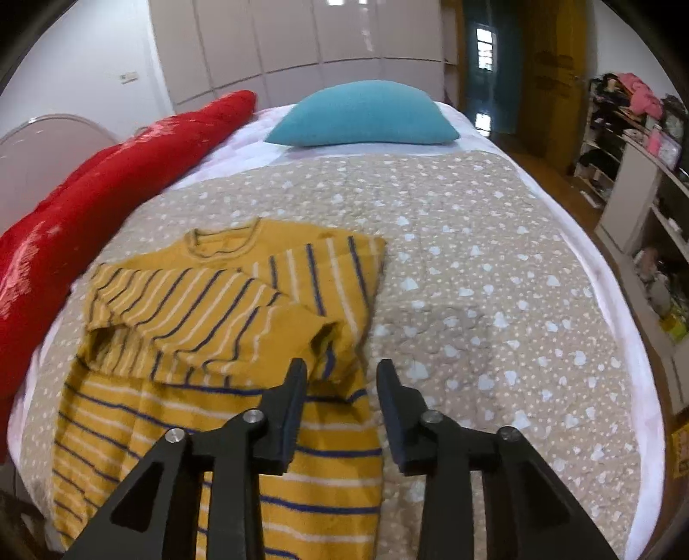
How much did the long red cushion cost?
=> I can't tell its price from a photo.
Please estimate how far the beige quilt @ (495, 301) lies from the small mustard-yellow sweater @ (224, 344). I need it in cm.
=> 26.4 cm
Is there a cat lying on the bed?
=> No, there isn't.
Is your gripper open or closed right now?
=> It's open.
